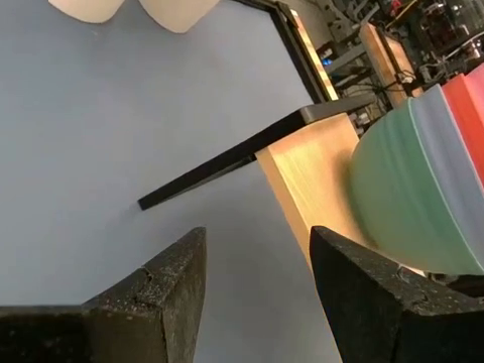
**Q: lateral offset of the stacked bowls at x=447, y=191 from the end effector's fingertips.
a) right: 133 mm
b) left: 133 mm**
a) right: 133 mm

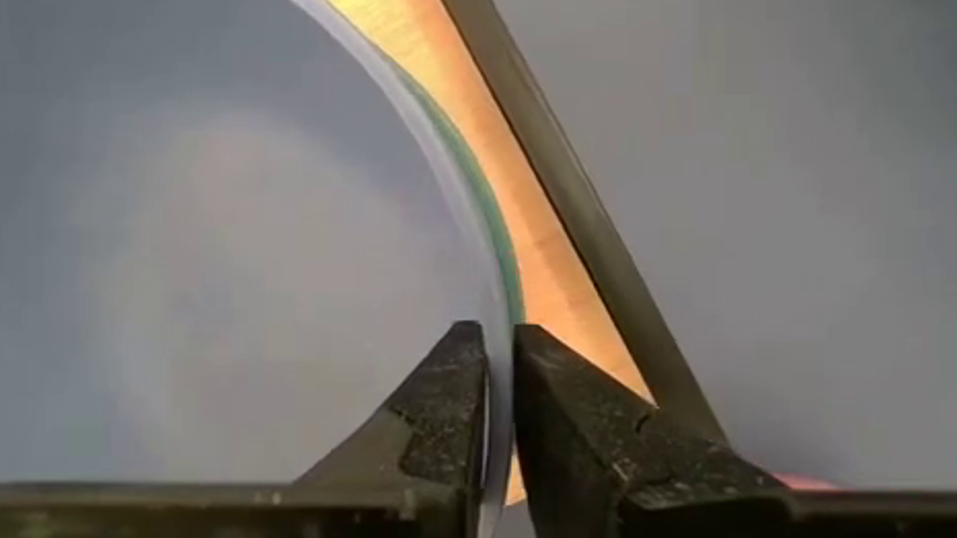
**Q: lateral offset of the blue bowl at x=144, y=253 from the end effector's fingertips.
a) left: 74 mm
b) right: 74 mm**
a) left: 74 mm

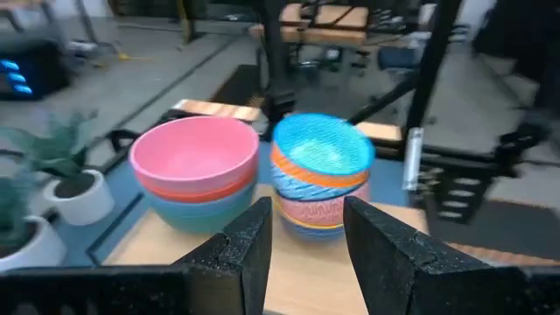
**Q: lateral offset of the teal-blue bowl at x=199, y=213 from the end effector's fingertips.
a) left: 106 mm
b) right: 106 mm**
a) left: 106 mm

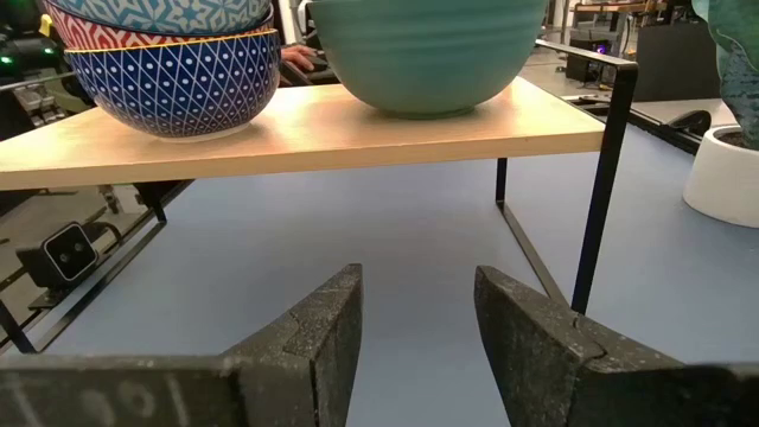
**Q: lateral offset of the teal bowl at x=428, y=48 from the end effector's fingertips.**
Right: 16 mm

